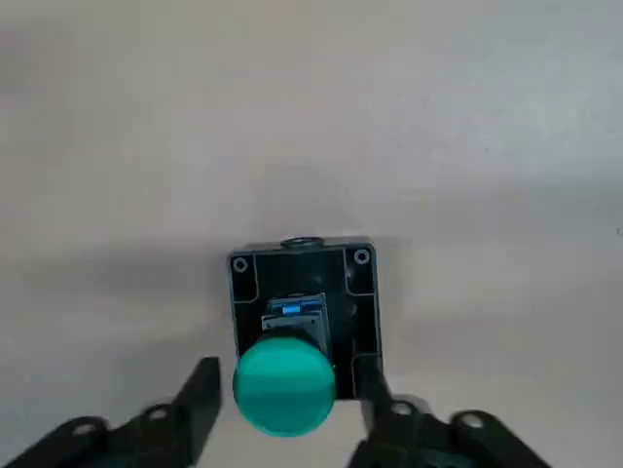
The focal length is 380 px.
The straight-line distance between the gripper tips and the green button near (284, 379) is 0.9 inches.
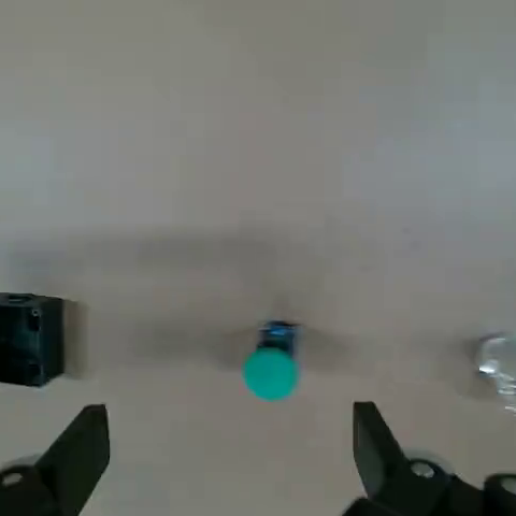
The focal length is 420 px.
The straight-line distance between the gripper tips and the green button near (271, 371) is 5.5 inches.
